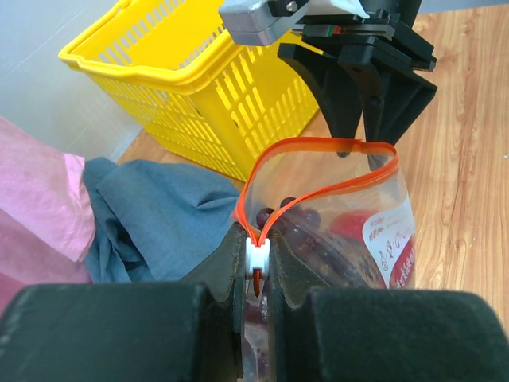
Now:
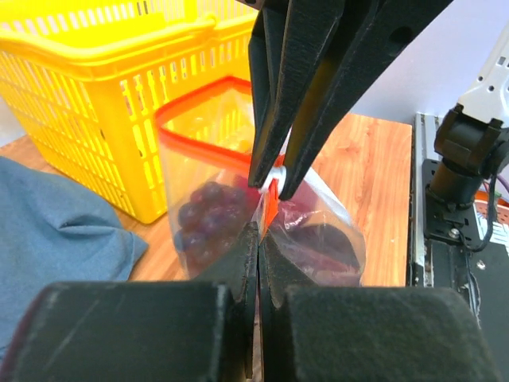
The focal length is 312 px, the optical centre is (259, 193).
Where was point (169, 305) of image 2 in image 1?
on the gripper
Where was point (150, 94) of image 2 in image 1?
[237, 81]
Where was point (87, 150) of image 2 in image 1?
[197, 138]
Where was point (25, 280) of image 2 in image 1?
[187, 248]
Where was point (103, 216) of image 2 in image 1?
[225, 189]
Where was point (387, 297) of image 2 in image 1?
on the gripper
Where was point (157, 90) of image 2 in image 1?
[241, 75]
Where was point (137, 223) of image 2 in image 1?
hidden
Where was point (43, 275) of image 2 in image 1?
[197, 242]
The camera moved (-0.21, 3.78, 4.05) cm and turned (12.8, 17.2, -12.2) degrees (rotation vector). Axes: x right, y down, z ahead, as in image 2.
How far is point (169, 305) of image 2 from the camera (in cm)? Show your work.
In image 1: it moves with the camera, so can't triangulate
Depth by eye ≈ 3.3 cm
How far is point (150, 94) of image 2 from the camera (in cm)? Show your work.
In image 1: (237, 81)
Lens distortion: small
With the camera's turn undone = (237, 81) rotated by (-12.8, -17.2, 12.2) degrees = (160, 139)
Disparity in y = 139 − 94 = 45 px
Pixels from centre = 139 − 193 = -54 px
Depth = (focal length × move down − pixels from centre × move ahead) ÷ disparity = (312 × 3.78 − (-54) × 4.05) ÷ 45 = (1179.36 − (-218.7)) ÷ 45 = 1398.06 ÷ 45 = 31.1 cm
